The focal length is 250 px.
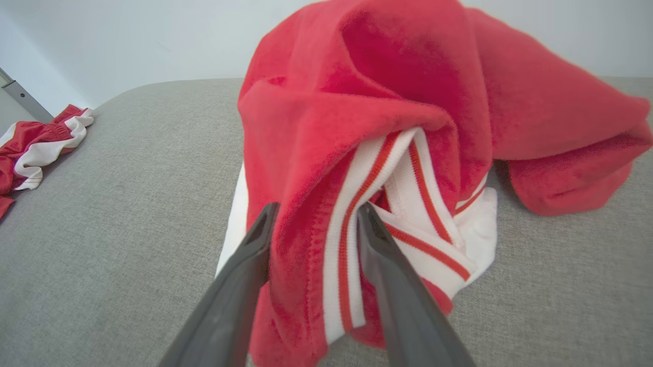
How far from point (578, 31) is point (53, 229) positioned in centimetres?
72.5

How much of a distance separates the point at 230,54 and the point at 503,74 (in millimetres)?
615

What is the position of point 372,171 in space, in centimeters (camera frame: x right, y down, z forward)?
(1.8, -1.2, 9.7)

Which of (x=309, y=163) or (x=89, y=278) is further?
(x=89, y=278)

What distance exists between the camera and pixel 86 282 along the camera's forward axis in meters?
0.185

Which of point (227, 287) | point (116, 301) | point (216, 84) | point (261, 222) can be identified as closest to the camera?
point (227, 287)

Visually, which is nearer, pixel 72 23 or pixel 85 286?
pixel 85 286

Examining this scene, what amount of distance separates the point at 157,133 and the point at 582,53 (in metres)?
0.628

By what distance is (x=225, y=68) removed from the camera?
23.46 inches

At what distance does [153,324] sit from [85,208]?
0.169m

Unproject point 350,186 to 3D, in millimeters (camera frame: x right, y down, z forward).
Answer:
(9, -6, 96)

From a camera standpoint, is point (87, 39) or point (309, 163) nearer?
point (309, 163)

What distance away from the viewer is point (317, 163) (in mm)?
85

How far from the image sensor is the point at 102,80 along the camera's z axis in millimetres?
742

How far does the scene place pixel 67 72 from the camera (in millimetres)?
759

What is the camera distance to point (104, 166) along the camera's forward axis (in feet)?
0.912

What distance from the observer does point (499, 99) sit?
116 millimetres

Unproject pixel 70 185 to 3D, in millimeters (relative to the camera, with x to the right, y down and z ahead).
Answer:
(-291, -20, 272)

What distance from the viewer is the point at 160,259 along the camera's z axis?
180 mm

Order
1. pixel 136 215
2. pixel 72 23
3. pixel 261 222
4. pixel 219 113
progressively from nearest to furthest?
1. pixel 261 222
2. pixel 136 215
3. pixel 219 113
4. pixel 72 23

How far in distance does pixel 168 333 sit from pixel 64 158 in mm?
347

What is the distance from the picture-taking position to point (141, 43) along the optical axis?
1.996ft
